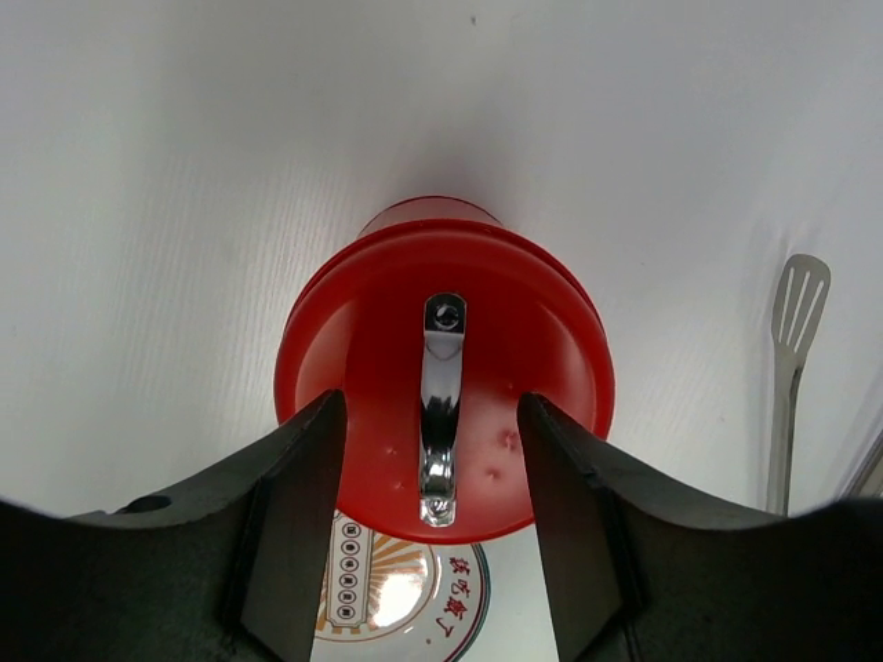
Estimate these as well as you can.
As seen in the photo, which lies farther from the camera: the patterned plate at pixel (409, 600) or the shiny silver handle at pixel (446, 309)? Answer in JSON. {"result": "patterned plate"}
